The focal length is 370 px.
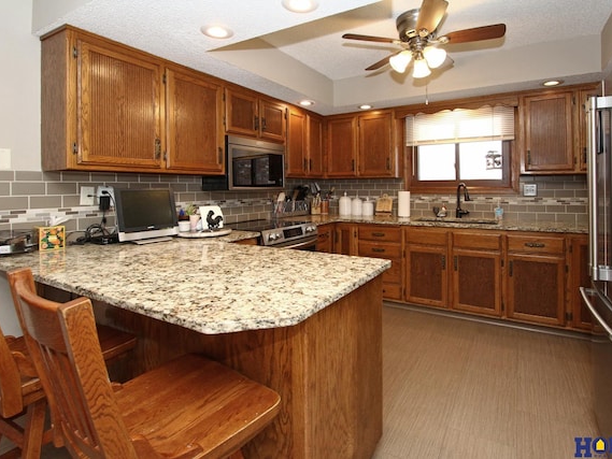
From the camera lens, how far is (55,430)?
109cm

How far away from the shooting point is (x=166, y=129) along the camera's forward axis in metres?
2.59

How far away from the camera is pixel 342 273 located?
1433mm

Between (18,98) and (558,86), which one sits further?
(558,86)

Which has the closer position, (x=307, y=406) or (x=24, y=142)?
(x=307, y=406)

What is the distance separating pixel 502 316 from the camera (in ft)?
10.7

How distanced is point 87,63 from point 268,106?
1716mm

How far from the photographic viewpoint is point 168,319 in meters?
0.99

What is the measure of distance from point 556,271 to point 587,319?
1.39ft

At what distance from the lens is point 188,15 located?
198 cm

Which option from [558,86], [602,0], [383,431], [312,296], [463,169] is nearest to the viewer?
[312,296]

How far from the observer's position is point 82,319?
72 centimetres

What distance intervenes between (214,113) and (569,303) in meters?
3.25

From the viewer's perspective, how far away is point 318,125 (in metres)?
4.43

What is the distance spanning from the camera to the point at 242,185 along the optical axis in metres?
3.27

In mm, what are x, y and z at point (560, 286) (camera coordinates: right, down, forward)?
(2082, 465, 3024)

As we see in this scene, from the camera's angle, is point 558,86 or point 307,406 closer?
point 307,406

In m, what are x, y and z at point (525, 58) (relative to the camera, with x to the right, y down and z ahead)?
(1.84, -1.43, 3.10)

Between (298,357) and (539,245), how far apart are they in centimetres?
277

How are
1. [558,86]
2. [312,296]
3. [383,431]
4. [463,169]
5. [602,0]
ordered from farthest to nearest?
[463,169], [558,86], [602,0], [383,431], [312,296]

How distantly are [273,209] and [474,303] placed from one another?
7.38 feet

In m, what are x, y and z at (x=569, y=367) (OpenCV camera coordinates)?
(1.80, 0.94, 2.53)

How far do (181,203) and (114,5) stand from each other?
157 cm
